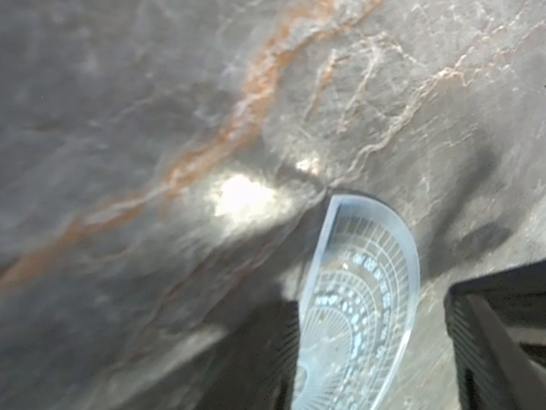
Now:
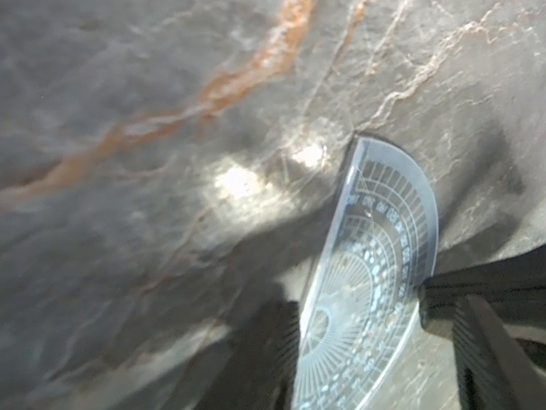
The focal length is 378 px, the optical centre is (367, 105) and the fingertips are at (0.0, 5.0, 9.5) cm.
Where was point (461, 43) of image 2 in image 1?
[435, 90]
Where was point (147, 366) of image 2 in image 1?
out of view
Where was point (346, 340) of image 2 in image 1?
[326, 390]
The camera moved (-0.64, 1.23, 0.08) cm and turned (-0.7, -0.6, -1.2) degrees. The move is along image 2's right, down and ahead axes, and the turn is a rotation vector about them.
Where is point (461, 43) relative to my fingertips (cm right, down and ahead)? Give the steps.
Match in image 1: (435, 90)
Lens distortion: small
Corrected for the turn = (435, 90) rotated by (0.7, 0.6, 1.2) degrees = (439, 87)
Shift in y = 87 - 43 = 44 px
Pixels from centre = 87 - 105 = -18 px
Depth = (focal length × move down - pixels from centre × move ahead) / shift = (378 × 1.23 - (-18) × 0.08) / 44 = (464.94 - (-1.44)) / 44 = 466.38 / 44 = 10.6 cm
Right of the camera = (x - centre x) × depth / focal length = (461 - 367) × 10.6 / 378 = 2.6 cm
Down from the camera = (y - centre y) × depth / focal length = (43 - 105) × 10.6 / 378 = -1.7 cm
Offset = (right, down, depth) - fingertips = (2.6, -1.7, 10.6) - (0.0, 5.0, 9.5) = (2.6, -6.7, 1.1) cm
Between the fingers? no
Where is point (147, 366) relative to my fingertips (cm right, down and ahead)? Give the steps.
Match in image 1: out of view, so can't triangulate
Depth ≈ 7.7 cm
Right of the camera ≈ -4.5 cm
Down from the camera ≈ 5.0 cm
Offset = (right, down, depth) - fingertips = (-4.5, 5.0, 7.7) - (0.0, 5.0, 9.5) = (-4.5, 0.0, -1.8) cm
Between the fingers? maybe
